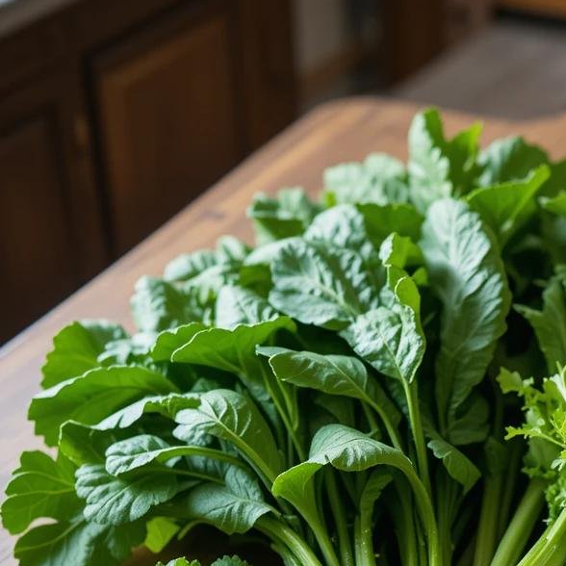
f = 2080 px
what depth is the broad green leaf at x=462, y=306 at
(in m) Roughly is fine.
1.5
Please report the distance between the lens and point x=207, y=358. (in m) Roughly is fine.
1.4
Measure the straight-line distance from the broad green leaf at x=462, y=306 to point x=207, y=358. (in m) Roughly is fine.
0.2
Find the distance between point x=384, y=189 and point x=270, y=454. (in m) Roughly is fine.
0.3
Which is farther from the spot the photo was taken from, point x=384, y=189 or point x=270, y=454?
point x=384, y=189
